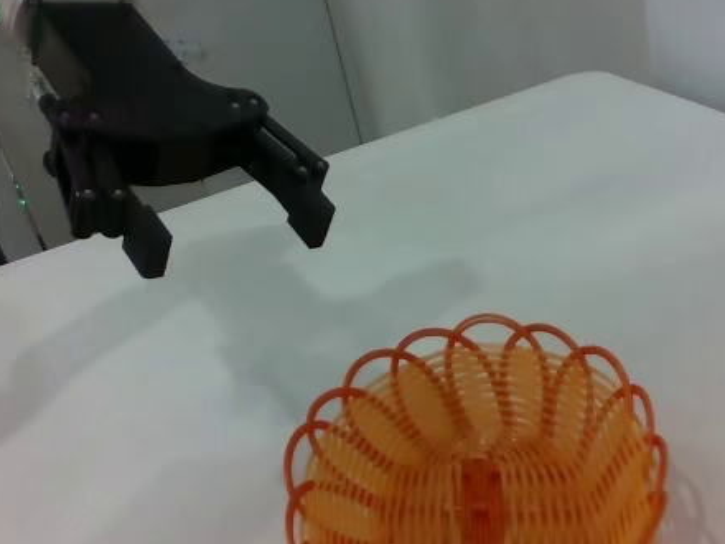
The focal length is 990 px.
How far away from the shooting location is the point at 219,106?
38.7cm

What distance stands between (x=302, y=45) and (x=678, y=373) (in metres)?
1.662

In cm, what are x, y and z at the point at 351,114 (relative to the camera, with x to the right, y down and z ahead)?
(-2.3, -33.6, 212.4)

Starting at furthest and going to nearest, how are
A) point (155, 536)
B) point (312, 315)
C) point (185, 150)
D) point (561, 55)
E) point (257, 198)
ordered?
point (561, 55) > point (257, 198) > point (312, 315) > point (155, 536) > point (185, 150)

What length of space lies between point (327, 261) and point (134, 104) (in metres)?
0.297

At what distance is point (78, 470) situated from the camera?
1.669 ft

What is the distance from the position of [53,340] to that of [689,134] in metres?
0.467

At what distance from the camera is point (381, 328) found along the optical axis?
0.573 m

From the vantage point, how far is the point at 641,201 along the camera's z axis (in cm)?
65.1

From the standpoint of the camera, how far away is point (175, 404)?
21.43 inches

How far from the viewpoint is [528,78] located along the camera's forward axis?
122.3 centimetres

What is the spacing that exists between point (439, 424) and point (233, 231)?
1.154 feet

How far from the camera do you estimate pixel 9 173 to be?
2081 millimetres

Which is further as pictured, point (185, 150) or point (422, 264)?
point (422, 264)

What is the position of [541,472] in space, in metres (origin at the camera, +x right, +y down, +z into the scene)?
(0.072, 0.080, 0.401)

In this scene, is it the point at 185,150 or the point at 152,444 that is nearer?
the point at 185,150

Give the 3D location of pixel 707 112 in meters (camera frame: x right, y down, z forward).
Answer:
(0.262, -0.121, 0.759)

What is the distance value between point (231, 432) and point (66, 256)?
11.95 inches

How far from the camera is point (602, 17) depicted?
1003 millimetres

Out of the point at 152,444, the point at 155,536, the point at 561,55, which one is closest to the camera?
the point at 155,536

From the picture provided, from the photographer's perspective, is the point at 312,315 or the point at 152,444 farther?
the point at 312,315

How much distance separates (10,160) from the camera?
6.766 ft

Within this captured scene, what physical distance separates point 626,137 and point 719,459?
1.217ft
